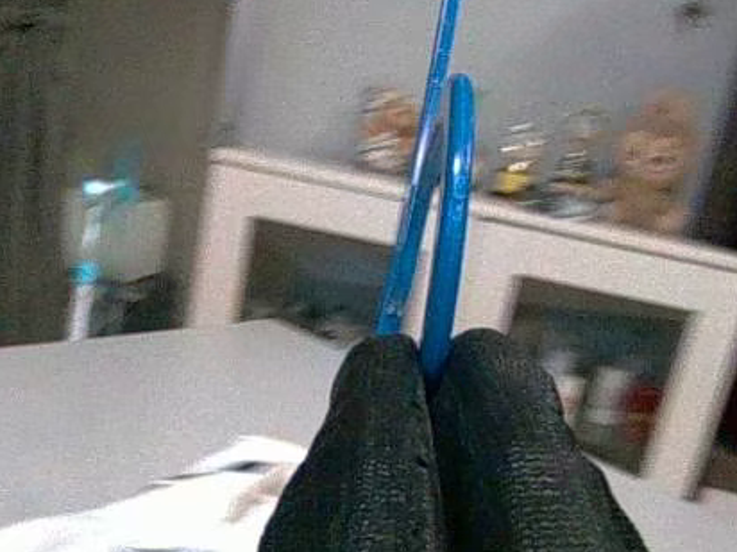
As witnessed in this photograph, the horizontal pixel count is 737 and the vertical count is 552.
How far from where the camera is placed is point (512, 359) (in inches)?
3.50

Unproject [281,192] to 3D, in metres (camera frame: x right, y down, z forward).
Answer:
(-0.114, -0.110, 0.961)

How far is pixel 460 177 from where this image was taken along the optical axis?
0.334ft

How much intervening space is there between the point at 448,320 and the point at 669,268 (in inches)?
35.34

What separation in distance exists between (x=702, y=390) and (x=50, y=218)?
1063 millimetres

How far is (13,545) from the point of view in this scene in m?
0.347

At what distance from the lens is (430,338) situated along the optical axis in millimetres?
97

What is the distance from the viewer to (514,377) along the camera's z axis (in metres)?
0.084

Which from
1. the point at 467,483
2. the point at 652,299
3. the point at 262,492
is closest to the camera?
the point at 467,483

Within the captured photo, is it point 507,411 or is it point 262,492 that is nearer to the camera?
point 507,411

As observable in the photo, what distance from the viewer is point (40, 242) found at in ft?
4.109

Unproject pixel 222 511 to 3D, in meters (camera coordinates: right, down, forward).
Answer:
(-0.078, 0.127, 0.388)

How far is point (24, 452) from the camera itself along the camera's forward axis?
1.521 ft

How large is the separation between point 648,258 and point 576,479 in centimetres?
91.7

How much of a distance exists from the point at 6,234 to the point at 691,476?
3.731ft

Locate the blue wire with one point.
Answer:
(457, 168)

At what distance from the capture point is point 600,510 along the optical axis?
0.208 ft
